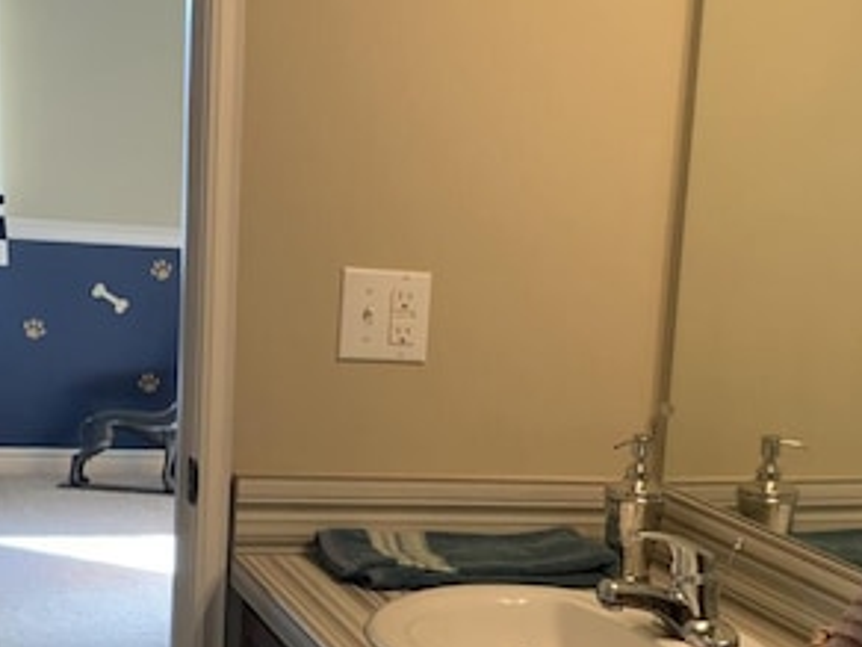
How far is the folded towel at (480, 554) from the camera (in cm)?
232.0
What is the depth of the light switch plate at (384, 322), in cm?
240.2
